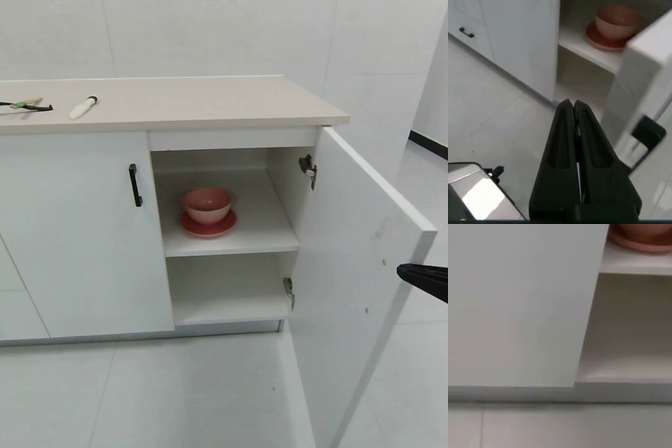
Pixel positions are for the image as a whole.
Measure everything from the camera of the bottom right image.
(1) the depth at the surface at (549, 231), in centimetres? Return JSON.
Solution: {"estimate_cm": 65.1}
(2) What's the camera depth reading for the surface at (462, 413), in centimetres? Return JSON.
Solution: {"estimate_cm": 89.6}
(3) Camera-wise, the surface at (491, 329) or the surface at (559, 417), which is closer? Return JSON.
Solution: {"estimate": "surface at (491, 329)"}
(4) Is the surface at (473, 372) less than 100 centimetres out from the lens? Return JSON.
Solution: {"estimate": true}
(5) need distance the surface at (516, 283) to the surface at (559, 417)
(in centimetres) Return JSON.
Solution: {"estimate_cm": 38.3}
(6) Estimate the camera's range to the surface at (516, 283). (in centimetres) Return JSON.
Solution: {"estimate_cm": 70.0}
